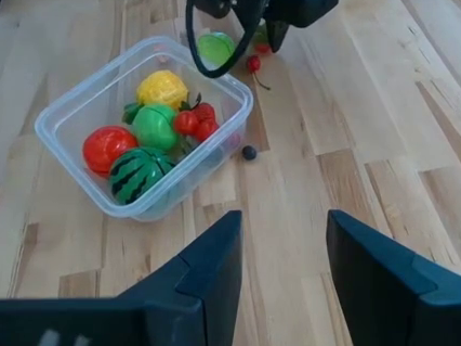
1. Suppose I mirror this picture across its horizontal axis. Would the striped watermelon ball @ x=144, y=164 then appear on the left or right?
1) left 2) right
1) left
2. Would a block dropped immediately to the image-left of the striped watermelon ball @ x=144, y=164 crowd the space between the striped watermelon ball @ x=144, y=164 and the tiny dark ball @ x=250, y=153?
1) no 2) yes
1) no
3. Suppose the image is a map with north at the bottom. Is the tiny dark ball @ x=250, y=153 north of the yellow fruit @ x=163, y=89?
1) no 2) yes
2) yes
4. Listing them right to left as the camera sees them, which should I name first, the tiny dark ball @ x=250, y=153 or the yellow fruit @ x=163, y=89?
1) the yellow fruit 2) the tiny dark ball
2) the tiny dark ball
